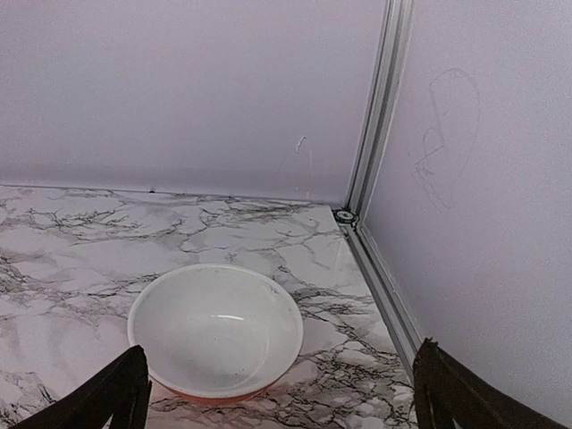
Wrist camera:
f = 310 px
> Not the pixel distance, the real one: how far is pixel (91, 72) from pixel (328, 74)? Use centimetres.
Around 36.6 cm
> What distance is pixel (480, 325) from the camera at? Use centimetres.
Around 23.2 cm
> Compared to pixel (260, 313), how much farther from the lens is pixel (246, 79)? Use centimetres.
Around 19.3 cm
> Calculate the distance from pixel (480, 325) to pixel (402, 78). Use centimetres.
Around 34.9 cm
> Tell me how far into the scene pixel (402, 78) sits, measured from the camera. Use centimetres.
Around 40.3 cm
